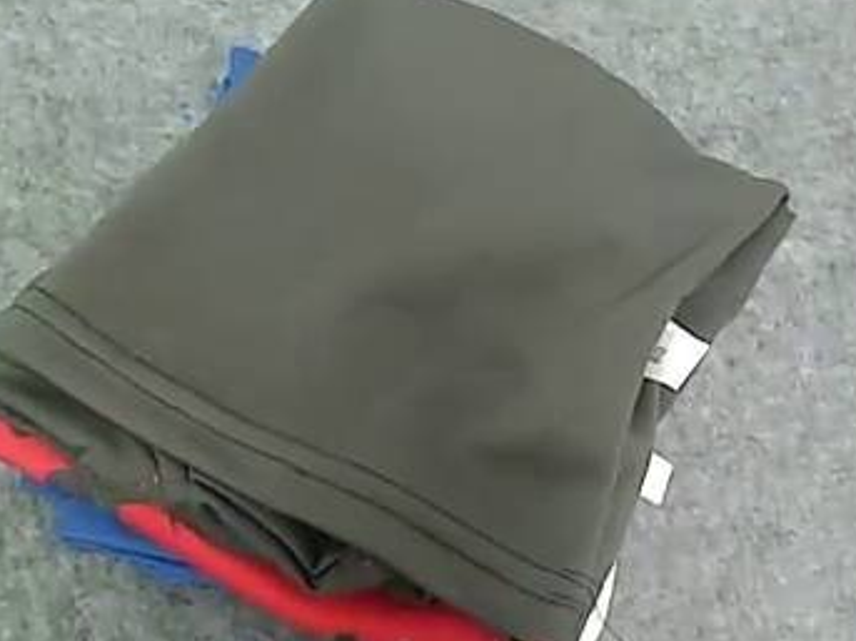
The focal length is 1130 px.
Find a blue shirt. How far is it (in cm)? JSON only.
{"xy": [103, 527], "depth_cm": 29.6}
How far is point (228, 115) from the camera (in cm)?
28.8
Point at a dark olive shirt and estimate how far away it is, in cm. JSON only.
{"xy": [415, 288], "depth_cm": 27.9}
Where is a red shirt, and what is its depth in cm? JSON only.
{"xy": [240, 567], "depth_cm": 28.3}
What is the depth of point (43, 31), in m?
0.350
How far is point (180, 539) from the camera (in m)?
0.281
